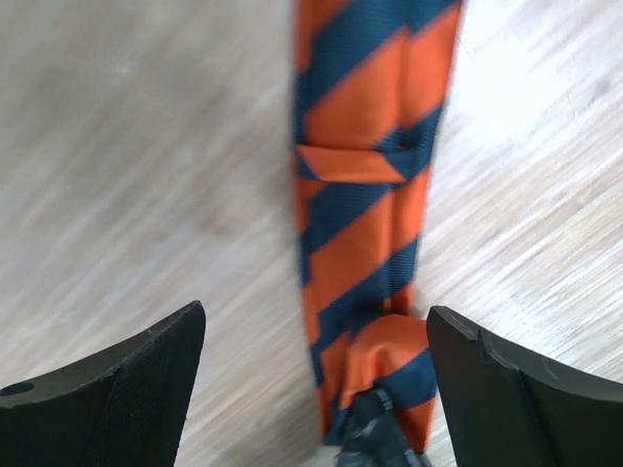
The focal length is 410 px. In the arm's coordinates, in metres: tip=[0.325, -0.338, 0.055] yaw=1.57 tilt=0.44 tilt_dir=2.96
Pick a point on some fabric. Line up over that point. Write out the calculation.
Fabric: at (373, 57)
Going straight down, the gripper lands at: (312, 265)
Gap right in the picture ≈ 0.021 m
Gap up in the picture ≈ 0.081 m
Picture right, in the arm's axes = (cos(yaw), sin(yaw)) = (cos(1.57), sin(1.57)) = (0.001, 1.000)
Picture up, in the arm's axes = (-sin(yaw), cos(yaw)) = (-1.000, 0.001)
Move = gap right × picture right + gap up × picture up = 0.021 × (0.001, 1.000) + 0.081 × (-1.000, 0.001) = (-0.081, 0.021) m
Goal = tip + move = (0.325, -0.338) + (-0.081, 0.021) = (0.244, -0.317) m
Length of the move = √((-0.081)² + 0.021²) = 0.084 m
Already lined up (within 0.02 m)? 0.084 ≥ 0.02, so no
